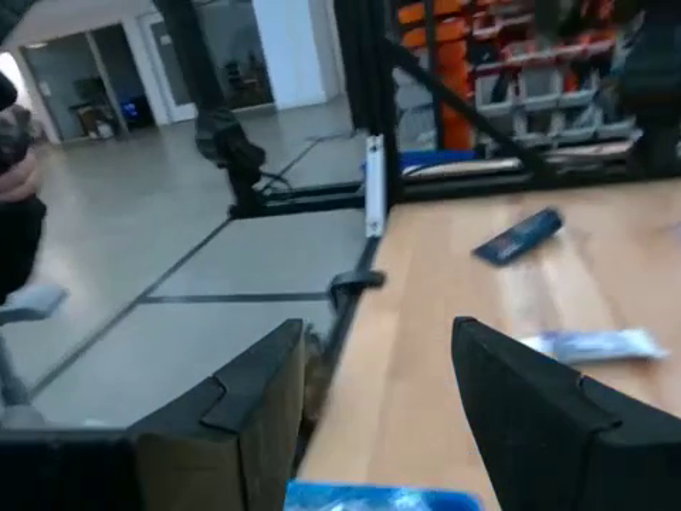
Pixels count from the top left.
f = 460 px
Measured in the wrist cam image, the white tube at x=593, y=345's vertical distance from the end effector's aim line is 119 millimeters down.
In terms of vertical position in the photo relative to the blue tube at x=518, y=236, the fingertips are further down.
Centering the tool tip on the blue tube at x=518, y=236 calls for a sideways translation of 194 millimeters right.
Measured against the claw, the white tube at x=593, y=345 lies right.
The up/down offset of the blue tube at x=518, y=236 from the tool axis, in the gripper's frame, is 99 millimeters down.
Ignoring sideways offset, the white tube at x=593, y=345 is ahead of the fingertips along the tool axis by 191 millimeters.
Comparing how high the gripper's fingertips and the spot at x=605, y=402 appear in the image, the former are higher.
